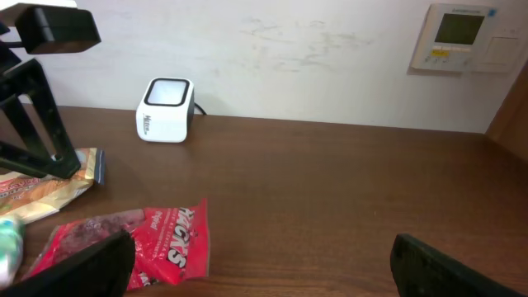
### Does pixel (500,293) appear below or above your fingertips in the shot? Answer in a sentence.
Pixel (500,293) appears below the fingertips in the shot.

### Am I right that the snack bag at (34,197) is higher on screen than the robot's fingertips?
Yes.

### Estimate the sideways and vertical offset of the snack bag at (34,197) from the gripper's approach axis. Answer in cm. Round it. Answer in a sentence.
It's 27 centimeters to the left and 11 centimeters down in the gripper's frame.

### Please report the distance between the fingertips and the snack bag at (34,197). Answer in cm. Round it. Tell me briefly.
35 centimeters from the fingertips.

